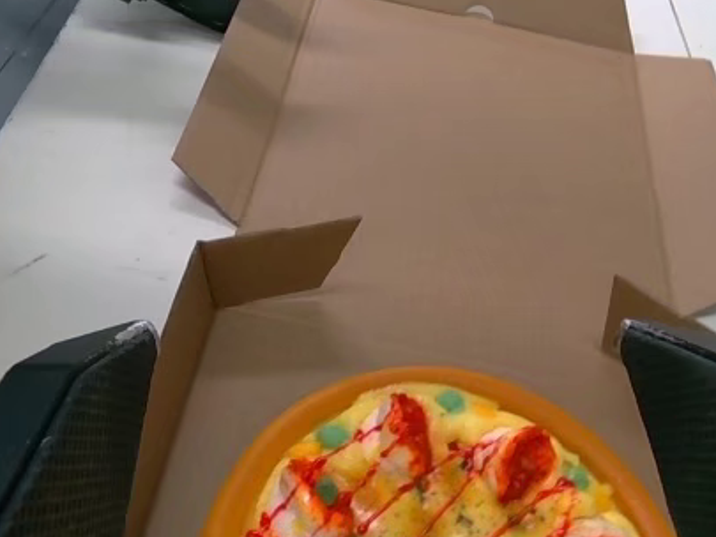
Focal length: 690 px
| camera range gap the spot at pixel <60, 166> over the spot at pixel <331, 435> | 87 millimetres. |
| estimated depth of the spot at pixel <488, 151> | 379 millimetres. |
| more distant: the spot at pixel <276, 131> or the spot at pixel <110, 258> | The spot at pixel <276, 131>. |
| far object the spot at pixel <250, 156> vs the spot at pixel <105, 465> | The spot at pixel <250, 156>. |
| Distance (the spot at pixel <331, 435>, the spot at pixel <488, 151>) | 194 millimetres. |
